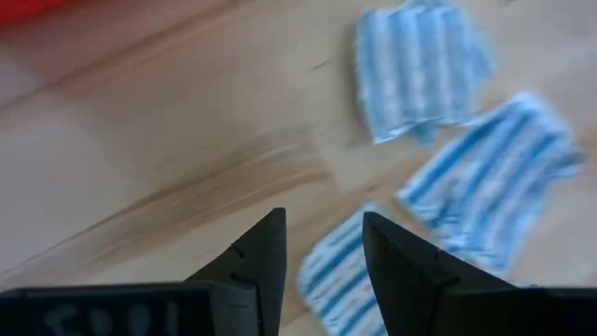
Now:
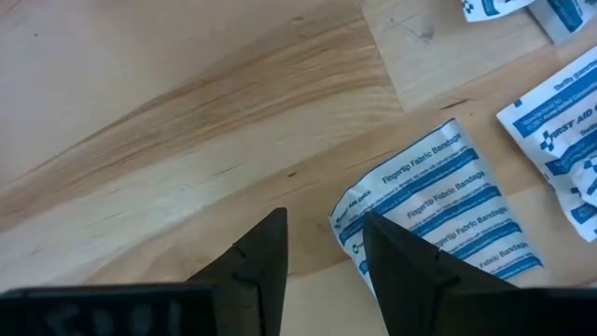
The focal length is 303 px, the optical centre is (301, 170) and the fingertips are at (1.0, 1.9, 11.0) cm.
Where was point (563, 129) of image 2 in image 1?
[432, 199]
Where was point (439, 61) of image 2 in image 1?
[359, 162]
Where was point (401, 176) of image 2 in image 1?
[342, 241]
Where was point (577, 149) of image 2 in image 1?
[441, 211]
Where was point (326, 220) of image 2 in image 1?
[294, 283]
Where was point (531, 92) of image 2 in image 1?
[412, 178]
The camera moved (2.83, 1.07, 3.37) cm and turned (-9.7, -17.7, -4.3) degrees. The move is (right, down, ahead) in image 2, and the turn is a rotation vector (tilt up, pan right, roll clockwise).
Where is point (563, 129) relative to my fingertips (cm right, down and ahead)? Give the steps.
In image 1: (432, 199)
Lens distortion: small
Without the rotation = (432, 199) rotated by (9.7, 17.7, 4.3) degrees = (563, 164)
Parallax in y = 164 - 129 = 35 px
Pixels from centre = 164 - 170 = -6 px
Depth = (focal length · move down - pixels from centre · move ahead) / parallax = (303 · 1.07 - (-6) · 3.37) / 35 = (324.21 - (-20.22)) / 35 = 344.43 / 35 = 9.8 cm
Right of the camera = (x - centre x) · depth / focal length = (563 - 301) · 9.8 / 303 = 8.5 cm
Down from the camera = (y - centre y) · depth / focal length = (129 - 170) · 9.8 / 303 = -1.3 cm
Offset = (right, down, depth) - fingertips = (8.5, -1.3, 9.8) - (1.0, 1.9, 11.0) = (7.5, -3.2, -1.2) cm
Would closing now pinch that exact spot? no
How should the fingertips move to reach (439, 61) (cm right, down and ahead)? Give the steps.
In image 1: (359, 162)
Lens distortion: small
Without the rotation = (359, 162) rotated by (9.7, 17.7, 4.3) degrees = (471, 114)
Parallax in y = 114 - 61 = 53 px
Pixels from centre = 114 - 170 = -56 px
Depth = (focal length · move down - pixels from centre · move ahead) / parallax = (303 · 1.07 - (-56) · 3.37) / 53 = (324.21 - (-188.72)) / 53 = 512.93 / 53 = 9.7 cm
Right of the camera = (x - centre x) · depth / focal length = (439 - 301) · 9.7 / 303 = 4.4 cm
Down from the camera = (y - centre y) · depth / focal length = (61 - 170) · 9.7 / 303 = -3.5 cm
Offset = (right, down, depth) - fingertips = (4.4, -3.5, 9.7) - (1.0, 1.9, 11.0) = (3.4, -5.4, -1.3) cm
Would closing now pinch that exact spot? no
